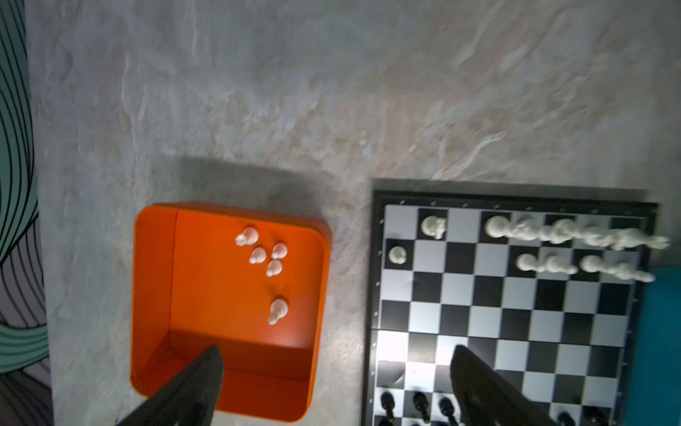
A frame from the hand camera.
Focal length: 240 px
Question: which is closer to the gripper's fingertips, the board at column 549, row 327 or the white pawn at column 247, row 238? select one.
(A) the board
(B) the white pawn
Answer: B

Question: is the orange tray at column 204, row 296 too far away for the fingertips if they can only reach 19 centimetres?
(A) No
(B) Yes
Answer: B

